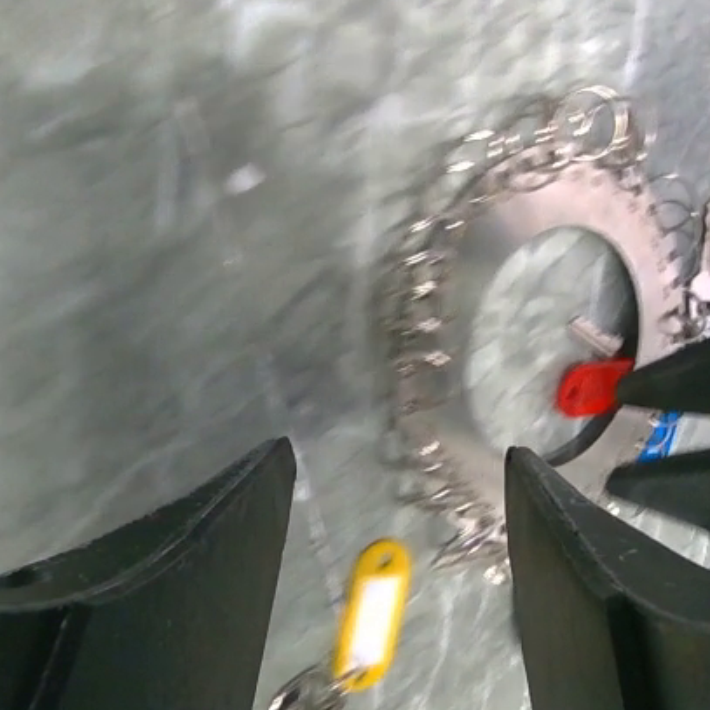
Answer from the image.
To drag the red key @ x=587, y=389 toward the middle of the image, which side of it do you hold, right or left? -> left
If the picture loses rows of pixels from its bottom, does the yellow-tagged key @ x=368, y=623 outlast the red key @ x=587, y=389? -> no
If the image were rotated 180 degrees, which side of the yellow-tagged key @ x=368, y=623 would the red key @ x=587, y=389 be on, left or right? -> left
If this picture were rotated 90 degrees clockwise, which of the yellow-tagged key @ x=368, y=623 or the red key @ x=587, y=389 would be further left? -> the yellow-tagged key
